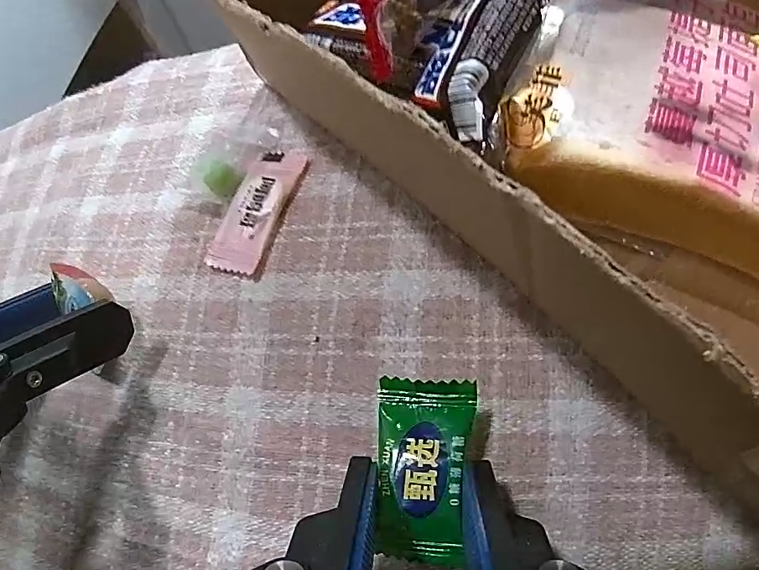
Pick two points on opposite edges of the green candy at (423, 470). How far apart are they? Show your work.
Physical size ~ 4.6 cm
Edge pixels: (419, 561), (428, 381)
Size in the image = sqrt((428 - 419)**2 + (561 - 381)**2) = 180 px
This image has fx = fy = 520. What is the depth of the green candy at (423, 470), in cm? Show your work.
Distance = focal length * physical size / size in the image = 520 * 4.6 / 180 = 13.3 cm
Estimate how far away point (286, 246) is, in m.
0.169
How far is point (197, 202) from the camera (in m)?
0.182
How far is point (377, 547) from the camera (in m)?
0.127
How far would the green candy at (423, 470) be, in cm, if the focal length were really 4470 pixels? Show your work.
Distance = focal length * physical size / size in the image = 4470 * 4.6 / 180 = 114.2 cm
